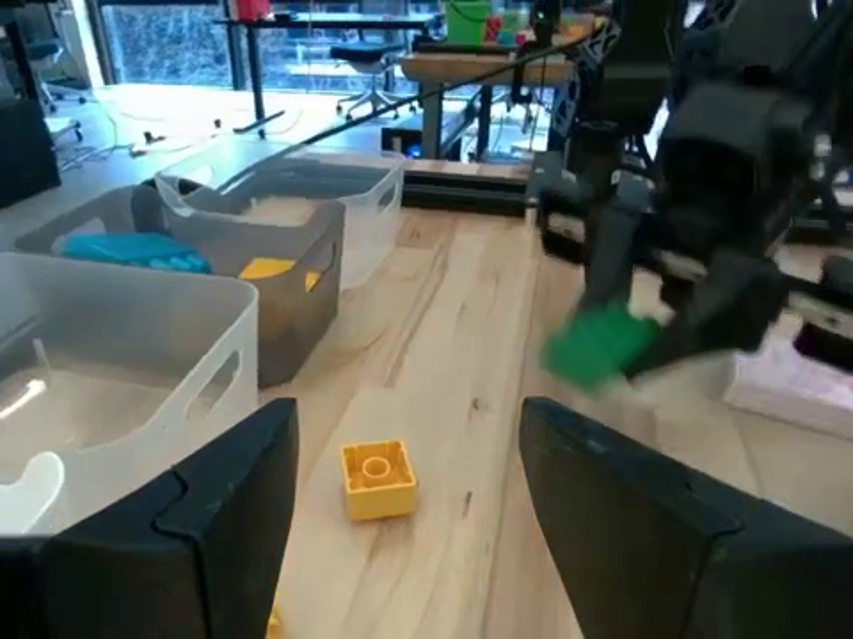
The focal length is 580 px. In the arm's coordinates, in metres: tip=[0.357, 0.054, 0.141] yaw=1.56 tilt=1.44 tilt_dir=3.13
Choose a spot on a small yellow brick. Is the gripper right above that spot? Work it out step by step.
Small yellow brick: pixel (377, 480)
Spot straight below the gripper: below the picture
Gap right in the picture: about -0.006 m
Gap up in the picture: about 0.119 m
Picture right, in the arm's axes = (cos(yaw), sin(yaw)) = (cos(1.56), sin(1.56)) = (0.011, 1.000)
Picture up, in the arm's axes = (-sin(yaw), cos(yaw)) = (-1.000, 0.011)
Move = gap right * picture right + gap up * picture up = -0.006 * (0.011, 1.000) + 0.119 * (-1.000, 0.011) = (-0.119, -0.005) m
Goal = tip + move = (0.357, 0.054) + (-0.119, -0.005) = (0.238, 0.049) m
Distance to move = sqrt((-0.119)^2 + (-0.005)^2) = 0.119 m
Lined up (within 0.02 m)? 0.119 >= 0.02, so no
